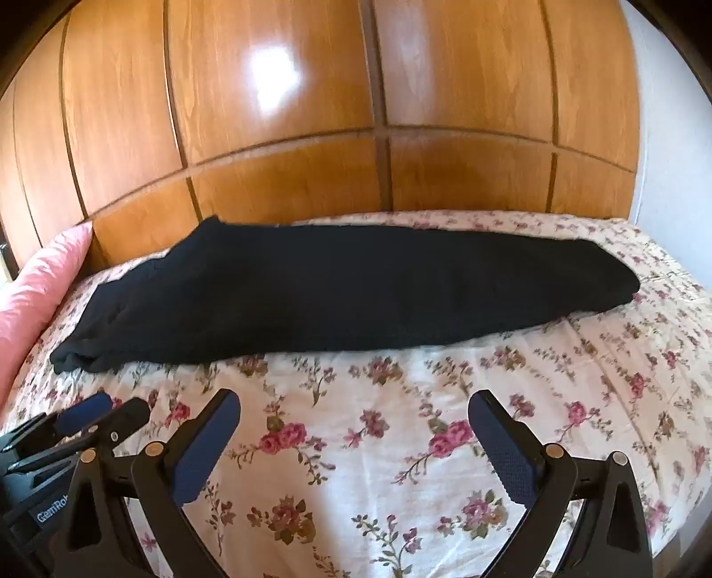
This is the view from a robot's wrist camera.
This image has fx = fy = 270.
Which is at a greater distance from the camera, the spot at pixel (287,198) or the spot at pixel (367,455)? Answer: spot at pixel (287,198)
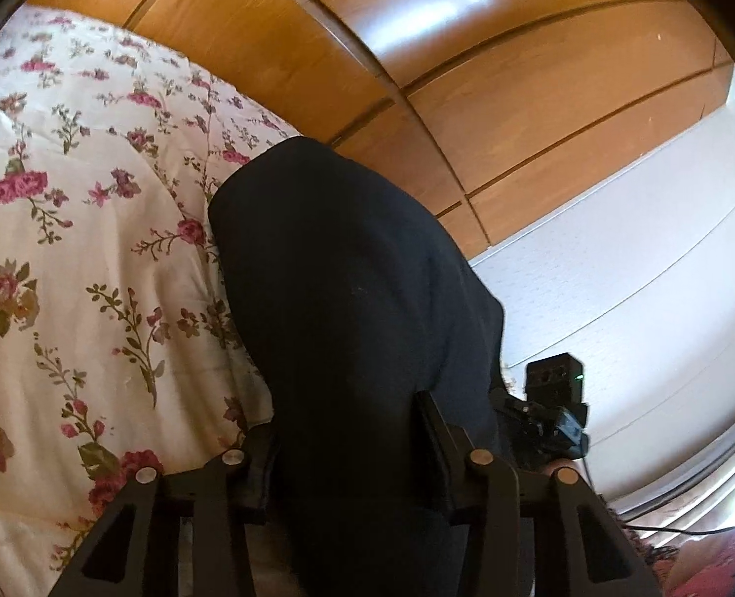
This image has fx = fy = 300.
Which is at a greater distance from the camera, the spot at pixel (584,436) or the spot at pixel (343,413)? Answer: spot at pixel (584,436)
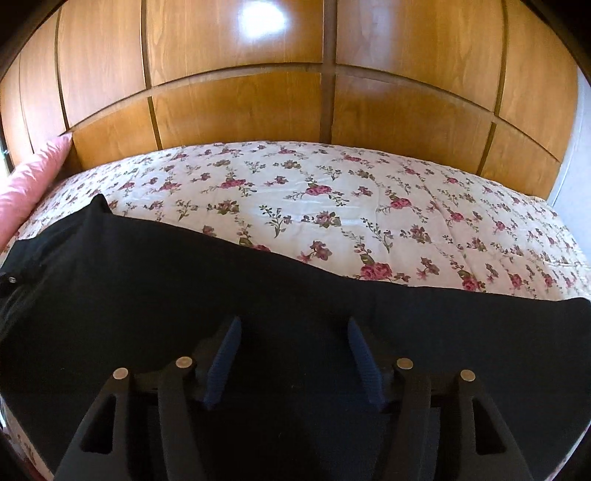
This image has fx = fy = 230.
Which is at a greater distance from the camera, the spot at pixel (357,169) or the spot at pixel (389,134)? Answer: spot at pixel (389,134)
